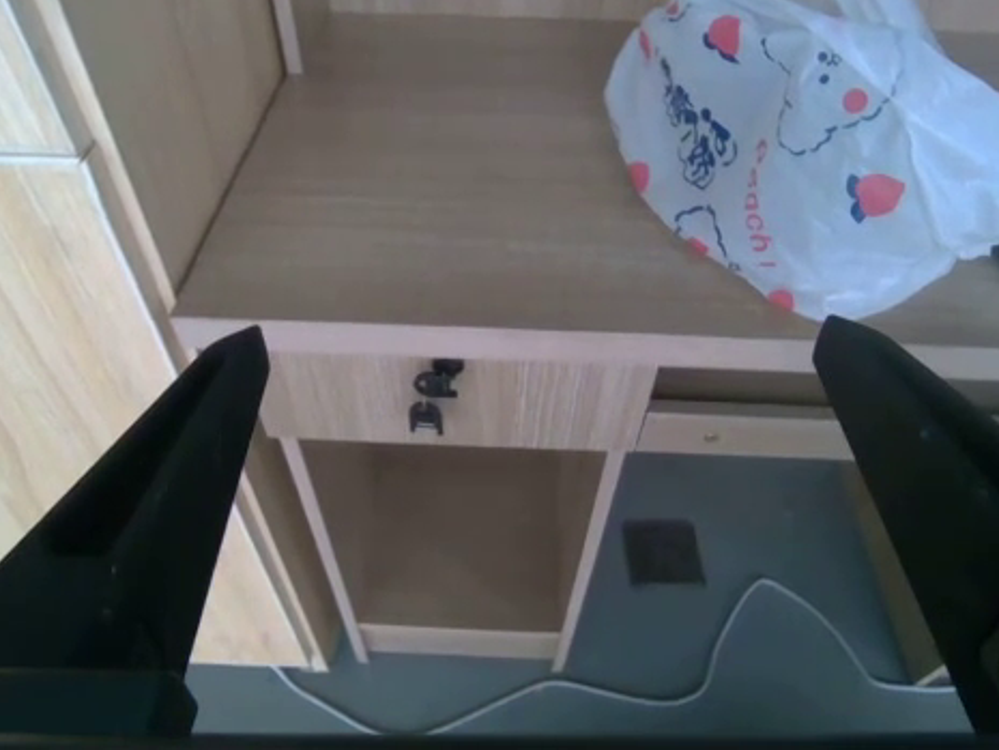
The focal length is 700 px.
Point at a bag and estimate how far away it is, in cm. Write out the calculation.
Position in the image: (819, 138)
Edges: (722, 263), (933, 37)
Size in pixels = sqrt((933 - 722)^2 + (263 - 37)^2) = 309 px
Physical size ≈ 16.3 cm
Distance = focal length * physical size / size in pixels = 700 * 16.3 / 309 = 36.9 cm
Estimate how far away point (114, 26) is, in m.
0.381
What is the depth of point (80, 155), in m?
0.377
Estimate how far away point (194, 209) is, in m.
0.490
